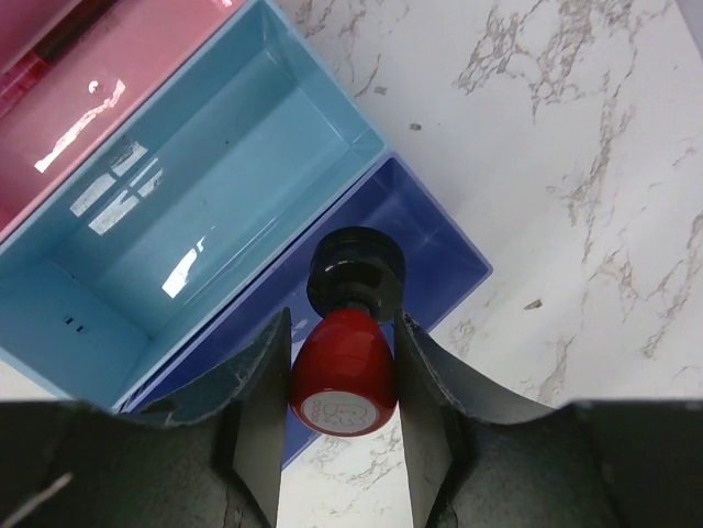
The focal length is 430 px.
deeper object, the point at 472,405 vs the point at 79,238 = the point at 79,238
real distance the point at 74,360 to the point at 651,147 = 348 millimetres
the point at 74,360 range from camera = 184 millimetres
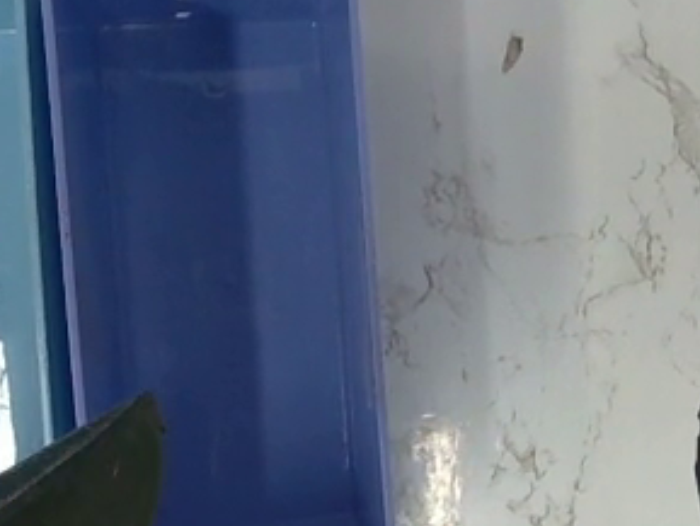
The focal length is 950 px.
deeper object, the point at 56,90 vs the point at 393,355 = the point at 393,355
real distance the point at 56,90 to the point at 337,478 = 147 millimetres
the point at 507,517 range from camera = 306 millimetres
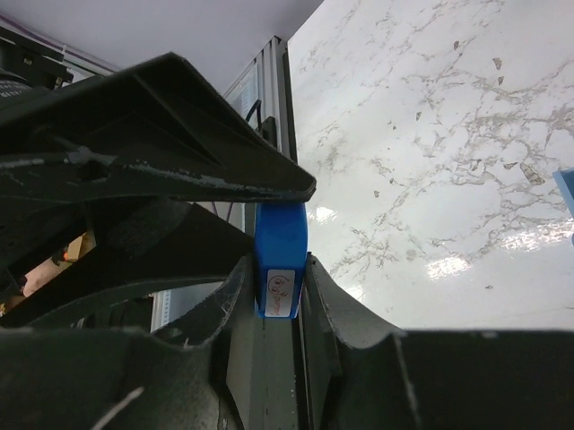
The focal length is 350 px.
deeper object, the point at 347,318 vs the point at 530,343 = the point at 347,318
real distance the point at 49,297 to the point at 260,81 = 694 millimetres
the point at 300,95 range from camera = 628 millimetres
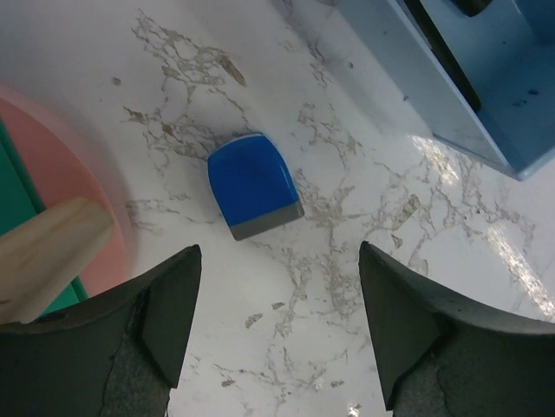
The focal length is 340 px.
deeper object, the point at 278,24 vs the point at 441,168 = the point at 441,168
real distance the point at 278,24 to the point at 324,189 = 94 millimetres
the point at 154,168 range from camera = 196 millimetres
